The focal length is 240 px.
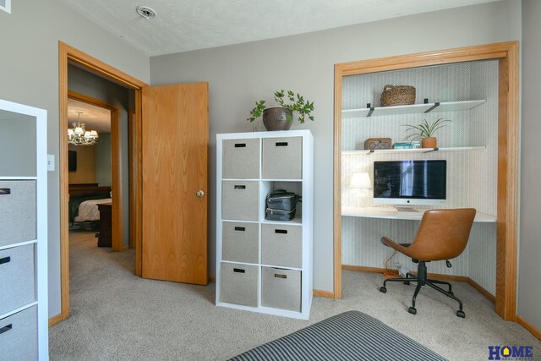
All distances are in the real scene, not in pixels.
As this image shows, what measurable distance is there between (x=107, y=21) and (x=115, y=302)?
2.46m

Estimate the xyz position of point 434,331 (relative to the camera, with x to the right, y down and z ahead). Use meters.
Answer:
(1.18, 1.09, 1.70)

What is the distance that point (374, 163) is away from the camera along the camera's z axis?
105 inches

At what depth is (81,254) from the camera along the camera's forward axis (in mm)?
3387

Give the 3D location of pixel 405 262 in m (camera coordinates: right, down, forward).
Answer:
(1.57, 0.95, 2.74)

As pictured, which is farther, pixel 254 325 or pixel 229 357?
pixel 254 325

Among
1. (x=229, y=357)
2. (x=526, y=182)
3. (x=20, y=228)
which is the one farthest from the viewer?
(x=526, y=182)

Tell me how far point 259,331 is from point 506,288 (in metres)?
1.92

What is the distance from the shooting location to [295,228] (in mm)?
1880

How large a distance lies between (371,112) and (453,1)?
1058 mm

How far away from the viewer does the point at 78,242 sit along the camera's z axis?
4.03 metres

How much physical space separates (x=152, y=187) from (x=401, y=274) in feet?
9.37

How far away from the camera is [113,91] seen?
3.41 m

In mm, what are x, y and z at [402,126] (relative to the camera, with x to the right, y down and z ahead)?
(1525, -623, 2723)

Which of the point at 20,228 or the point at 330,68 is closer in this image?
the point at 20,228

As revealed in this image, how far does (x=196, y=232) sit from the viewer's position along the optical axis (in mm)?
2436

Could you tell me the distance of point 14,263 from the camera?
111 cm

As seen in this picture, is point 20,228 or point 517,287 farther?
point 517,287

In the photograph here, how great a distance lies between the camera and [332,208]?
86.1 inches

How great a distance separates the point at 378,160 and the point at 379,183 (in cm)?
32

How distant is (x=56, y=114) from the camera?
1.81m

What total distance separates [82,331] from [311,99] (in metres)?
2.58

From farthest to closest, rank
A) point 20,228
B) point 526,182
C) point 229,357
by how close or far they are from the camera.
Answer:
point 526,182 → point 229,357 → point 20,228
